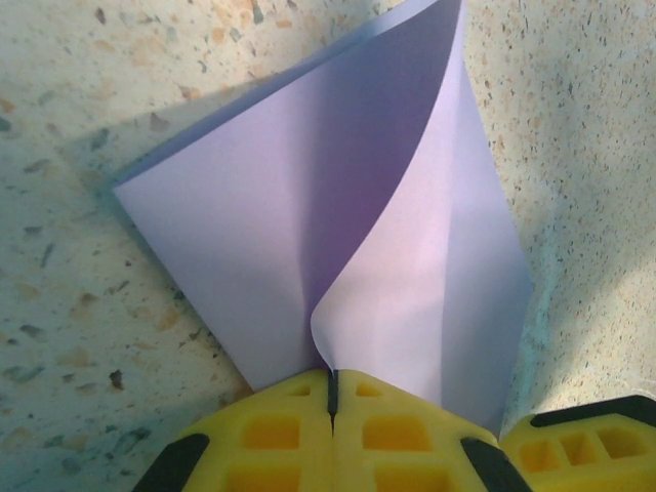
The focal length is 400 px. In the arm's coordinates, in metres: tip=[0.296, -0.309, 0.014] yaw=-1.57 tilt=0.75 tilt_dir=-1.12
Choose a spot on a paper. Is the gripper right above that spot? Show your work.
Paper: at (287, 205)
Spot straight below the gripper: (325, 386)
Error right in the picture ≈ -0.011 m
Error up in the picture ≈ 0.044 m
Picture right, in the arm's axes = (cos(yaw), sin(yaw)) = (cos(-1.57), sin(-1.57)) = (0.001, -1.000)
Picture up, in the arm's axes = (-sin(yaw), cos(yaw)) = (1.000, 0.001)
Move = error right × picture right + error up × picture up = -0.011 × (0.001, -1.000) + 0.044 × (1.000, 0.001) = (0.044, 0.011) m
New position = tip + move = (0.296, -0.309) + (0.044, 0.011) = (0.340, -0.298) m
Distance to move = √(0.044² + 0.011²) = 0.045 m
Lined up (within 0.02 m)? 0.045 ≥ 0.02, so no
